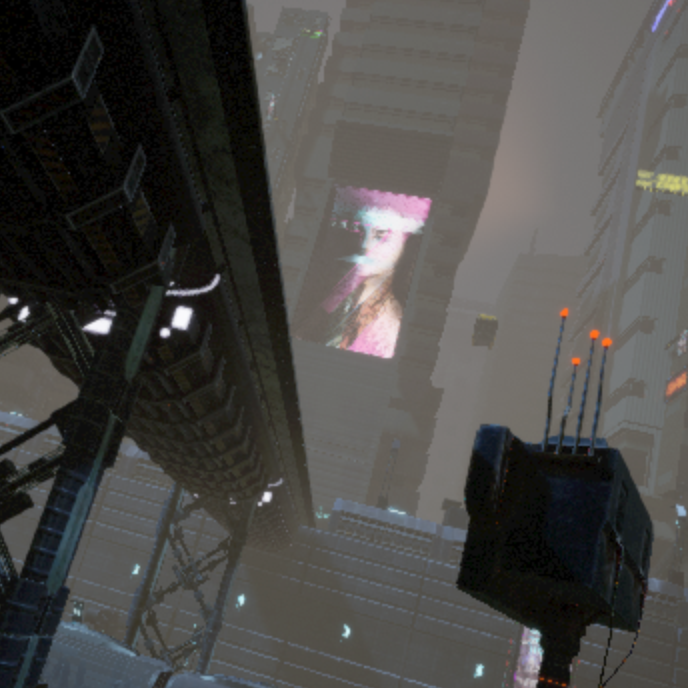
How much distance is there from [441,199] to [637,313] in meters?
20.1

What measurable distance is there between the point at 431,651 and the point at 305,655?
6.31 metres

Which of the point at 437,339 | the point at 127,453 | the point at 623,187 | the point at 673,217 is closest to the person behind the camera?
the point at 127,453

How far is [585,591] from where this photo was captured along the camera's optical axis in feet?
18.3

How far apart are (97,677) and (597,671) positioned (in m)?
24.8

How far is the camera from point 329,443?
46955 mm

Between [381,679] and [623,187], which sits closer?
[381,679]

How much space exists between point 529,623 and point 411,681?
26923 mm

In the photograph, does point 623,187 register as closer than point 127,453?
No

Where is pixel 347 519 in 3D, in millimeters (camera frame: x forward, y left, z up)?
(34055, -94, -9588)

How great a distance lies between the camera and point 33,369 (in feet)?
160

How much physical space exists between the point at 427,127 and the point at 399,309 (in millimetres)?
22213

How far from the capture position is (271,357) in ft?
43.8

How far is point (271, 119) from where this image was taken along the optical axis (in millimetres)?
60622

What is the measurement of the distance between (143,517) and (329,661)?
12616 mm

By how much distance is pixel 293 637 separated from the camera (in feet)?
102

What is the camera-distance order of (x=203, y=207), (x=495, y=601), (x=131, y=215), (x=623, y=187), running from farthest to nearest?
(x=623, y=187)
(x=203, y=207)
(x=131, y=215)
(x=495, y=601)

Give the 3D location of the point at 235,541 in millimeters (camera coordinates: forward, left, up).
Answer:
(20033, 3585, -6502)

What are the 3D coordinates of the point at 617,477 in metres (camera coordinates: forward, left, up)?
(5.84, -2.32, -1.20)

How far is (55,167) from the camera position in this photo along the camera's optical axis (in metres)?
5.85

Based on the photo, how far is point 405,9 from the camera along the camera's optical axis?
59911 millimetres

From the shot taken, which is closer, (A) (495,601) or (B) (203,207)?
(A) (495,601)

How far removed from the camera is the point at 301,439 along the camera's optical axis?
60.8 feet
